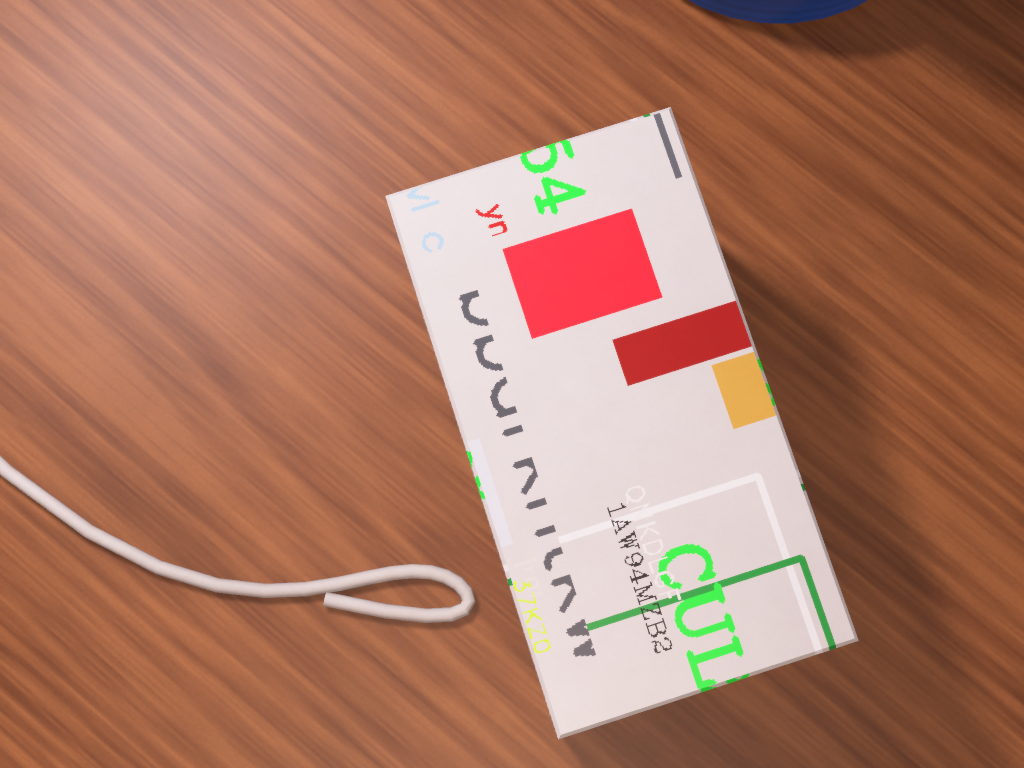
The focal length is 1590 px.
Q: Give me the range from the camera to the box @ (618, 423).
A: The box @ (618, 423) sits about 34.9 cm away.
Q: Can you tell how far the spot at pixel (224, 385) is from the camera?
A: I'd estimate 42.8 cm.
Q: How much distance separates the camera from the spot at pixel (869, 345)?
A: Around 42.8 cm.
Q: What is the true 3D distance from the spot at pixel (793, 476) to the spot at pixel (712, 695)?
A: Approximately 9.1 cm.
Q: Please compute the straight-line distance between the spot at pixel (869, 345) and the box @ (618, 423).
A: Straight line: 10.9 cm.
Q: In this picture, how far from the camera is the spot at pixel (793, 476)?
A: Roughly 34.7 cm from the viewpoint.
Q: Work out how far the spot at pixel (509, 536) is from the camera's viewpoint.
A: The spot at pixel (509, 536) sits about 34.5 cm away.
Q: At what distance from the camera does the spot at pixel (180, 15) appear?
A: Maybe 44.4 cm.
